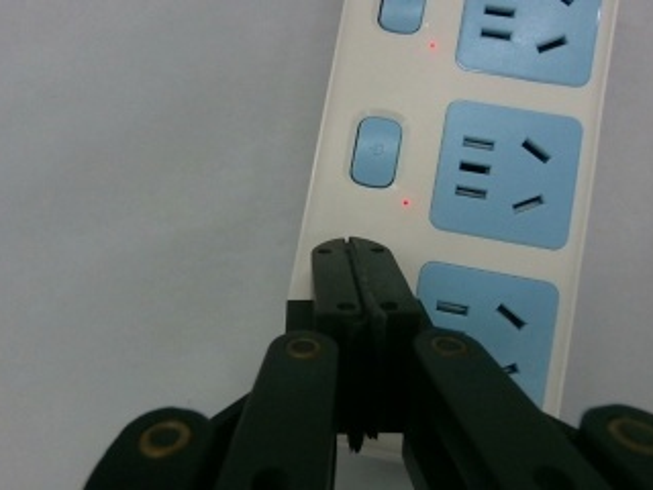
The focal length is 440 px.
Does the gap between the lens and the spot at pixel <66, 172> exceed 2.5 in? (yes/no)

Yes

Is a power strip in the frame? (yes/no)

Yes

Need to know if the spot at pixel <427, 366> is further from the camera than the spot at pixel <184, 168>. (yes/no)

No

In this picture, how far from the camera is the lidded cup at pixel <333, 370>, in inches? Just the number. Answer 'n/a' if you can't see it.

n/a

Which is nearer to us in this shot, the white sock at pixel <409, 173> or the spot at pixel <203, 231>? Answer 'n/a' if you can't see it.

n/a

